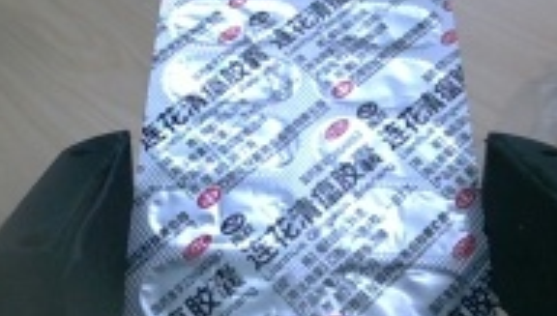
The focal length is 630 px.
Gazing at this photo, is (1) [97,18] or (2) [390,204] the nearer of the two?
(2) [390,204]

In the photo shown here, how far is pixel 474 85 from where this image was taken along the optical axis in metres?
0.350

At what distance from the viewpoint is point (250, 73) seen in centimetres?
9.7

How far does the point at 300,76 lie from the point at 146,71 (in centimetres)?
29.2

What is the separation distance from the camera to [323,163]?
91 mm

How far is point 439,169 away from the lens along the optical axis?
0.092 metres

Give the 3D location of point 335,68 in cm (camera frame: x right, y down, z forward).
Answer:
(0.9, -1.4, 9.7)

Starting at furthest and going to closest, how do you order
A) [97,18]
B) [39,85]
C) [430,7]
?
[97,18] > [39,85] > [430,7]

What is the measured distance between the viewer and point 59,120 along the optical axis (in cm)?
35.1

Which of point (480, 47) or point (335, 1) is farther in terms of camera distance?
point (480, 47)

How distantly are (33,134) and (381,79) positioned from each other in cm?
29.1

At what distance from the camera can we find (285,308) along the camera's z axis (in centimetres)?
8.3

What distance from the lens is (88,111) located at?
354mm

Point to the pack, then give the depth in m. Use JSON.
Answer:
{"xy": [306, 140], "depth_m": 0.092}

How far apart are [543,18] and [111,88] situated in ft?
0.863

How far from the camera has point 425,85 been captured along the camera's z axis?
0.097 metres

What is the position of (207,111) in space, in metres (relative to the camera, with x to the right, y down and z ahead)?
(-0.011, -0.007, 0.094)

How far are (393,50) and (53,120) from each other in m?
0.291
